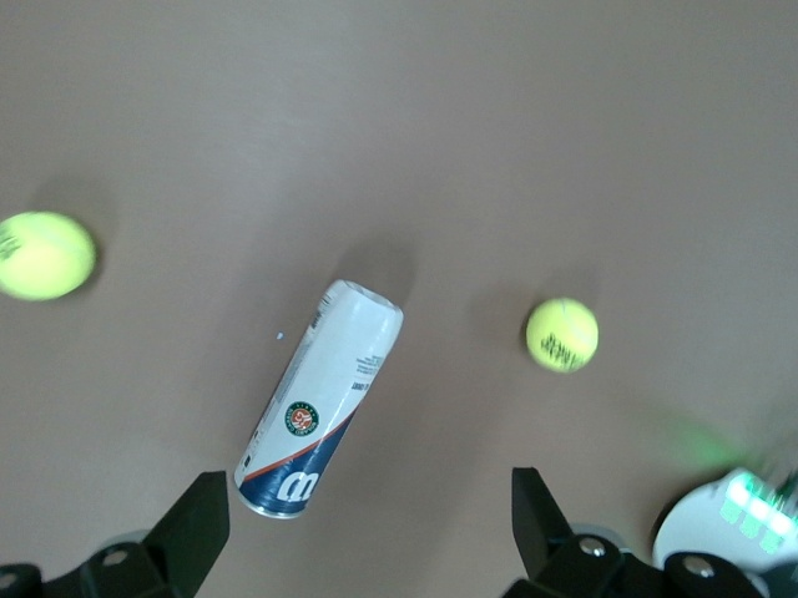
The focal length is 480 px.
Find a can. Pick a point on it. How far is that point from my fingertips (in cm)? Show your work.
Where the fingertips would meet: at (370, 476), depth ~ 16.4 cm
Can: at (347, 341), depth ~ 40.4 cm
Forward = object depth - fingertip depth = 40.4 - 16.4 = 24.0 cm
Right of the fingertips ~ -3.5 cm
Down from the fingertips ~ -2.5 cm
Distance = sqrt(forward**2 + right**2 + down**2) = sqrt(24.0**2 + (-3.5)**2 + (-2.5)**2) = 24.4 cm
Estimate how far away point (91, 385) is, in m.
0.44
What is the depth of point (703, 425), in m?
0.59
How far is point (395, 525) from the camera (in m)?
0.53
